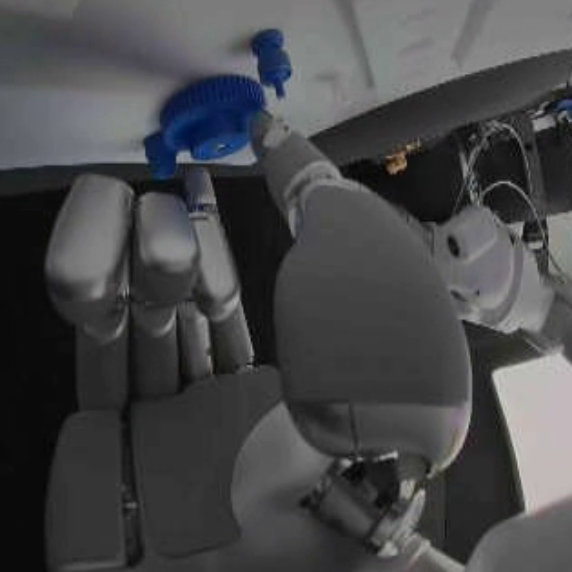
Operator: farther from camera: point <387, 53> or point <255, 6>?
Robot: point <387, 53>
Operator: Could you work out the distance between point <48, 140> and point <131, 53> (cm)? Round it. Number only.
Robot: 7
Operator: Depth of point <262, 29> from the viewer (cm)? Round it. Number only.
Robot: 7
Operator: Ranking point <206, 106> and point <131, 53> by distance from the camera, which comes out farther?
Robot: point <206, 106>
